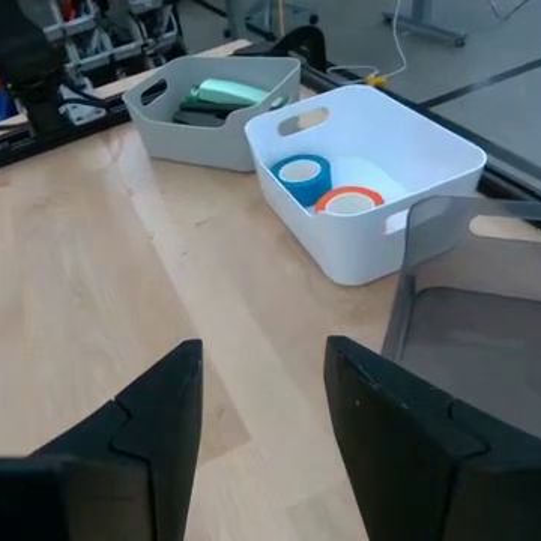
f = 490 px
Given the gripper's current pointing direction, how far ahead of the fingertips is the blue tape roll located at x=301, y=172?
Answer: 40.4cm
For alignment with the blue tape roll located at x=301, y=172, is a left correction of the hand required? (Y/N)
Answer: N
